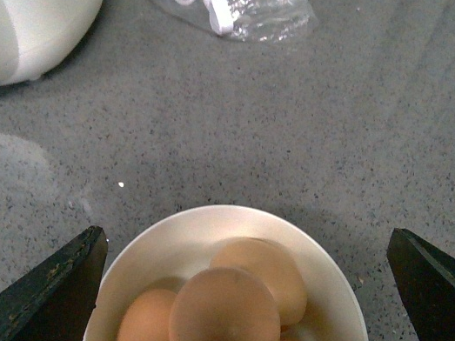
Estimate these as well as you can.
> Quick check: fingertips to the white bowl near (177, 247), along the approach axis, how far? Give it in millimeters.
about 57 mm
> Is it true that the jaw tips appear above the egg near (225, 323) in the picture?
yes
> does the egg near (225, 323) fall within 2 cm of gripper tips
no
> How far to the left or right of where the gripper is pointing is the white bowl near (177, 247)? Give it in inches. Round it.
left by 1 in
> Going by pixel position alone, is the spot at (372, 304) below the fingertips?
yes
